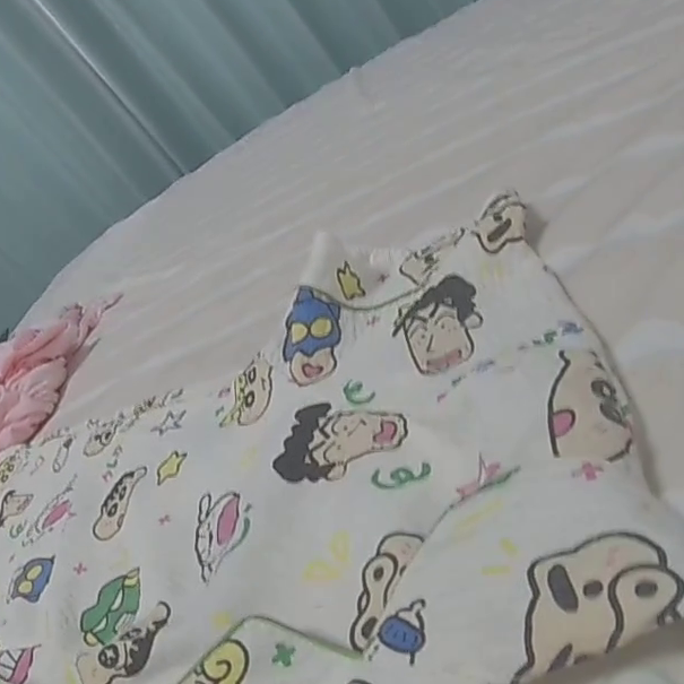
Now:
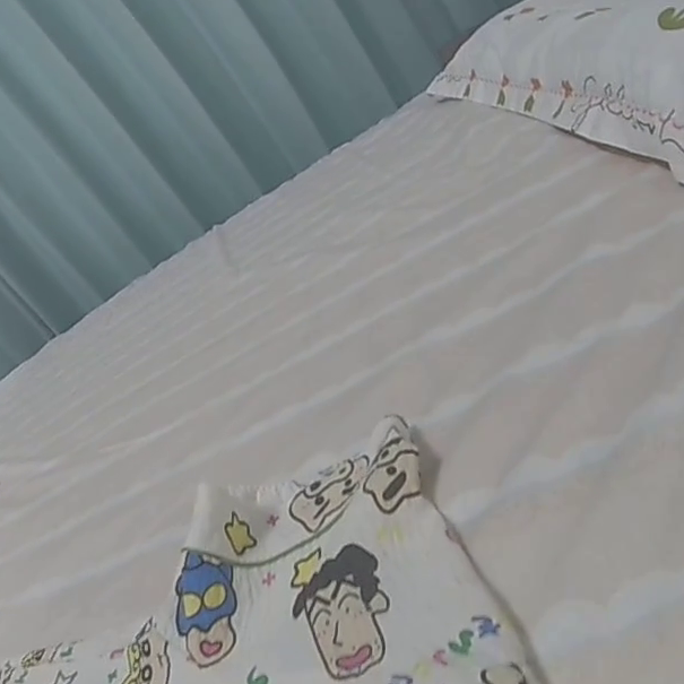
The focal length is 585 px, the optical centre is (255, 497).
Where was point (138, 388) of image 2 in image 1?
[265, 202]
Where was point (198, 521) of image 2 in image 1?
[313, 262]
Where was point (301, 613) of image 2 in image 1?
[399, 331]
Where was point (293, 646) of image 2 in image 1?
[389, 358]
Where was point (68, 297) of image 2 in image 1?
[200, 141]
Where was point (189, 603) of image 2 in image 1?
[296, 331]
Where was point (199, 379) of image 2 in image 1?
[326, 187]
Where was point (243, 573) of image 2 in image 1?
[350, 314]
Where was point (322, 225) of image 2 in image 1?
[461, 59]
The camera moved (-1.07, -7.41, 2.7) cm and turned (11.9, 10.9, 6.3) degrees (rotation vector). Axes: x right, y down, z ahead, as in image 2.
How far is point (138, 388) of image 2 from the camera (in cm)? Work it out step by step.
Match in image 1: (265, 202)
Lens distortion: too large to triangulate
Depth: about 67.3 cm
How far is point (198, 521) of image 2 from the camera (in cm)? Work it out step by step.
Match in image 1: (313, 262)
Lens distortion: too large to triangulate
Depth: about 30.6 cm
